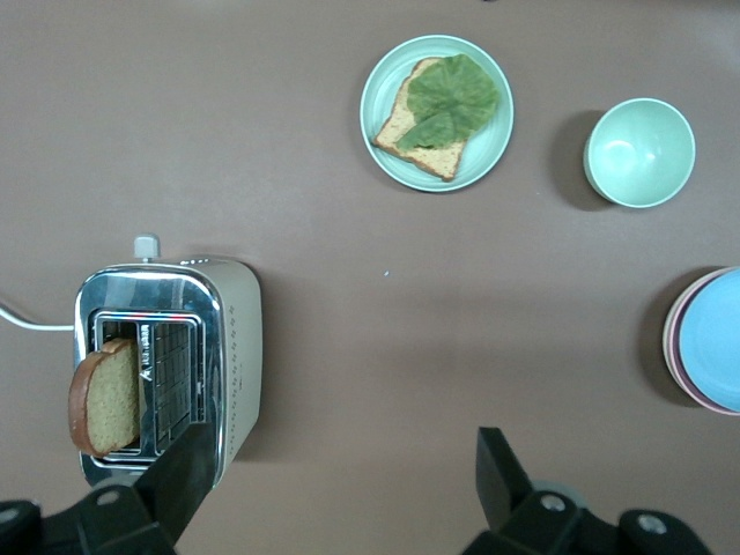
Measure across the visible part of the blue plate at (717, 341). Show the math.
Real size ≈ 15.3 cm
Edge pixels: (709, 283), (709, 398)
Size in the image = 398 - 283 = 115 px
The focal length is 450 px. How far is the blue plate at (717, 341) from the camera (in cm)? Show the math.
Distance = focal length * real size / size in the image = 450 * 15.3 / 115 = 59.9 cm
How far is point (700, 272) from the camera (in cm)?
62.0
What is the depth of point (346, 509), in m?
0.65
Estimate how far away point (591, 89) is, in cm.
59.6
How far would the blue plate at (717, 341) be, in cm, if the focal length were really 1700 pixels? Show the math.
Distance = focal length * real size / size in the image = 1700 * 15.3 / 115 = 226.2 cm
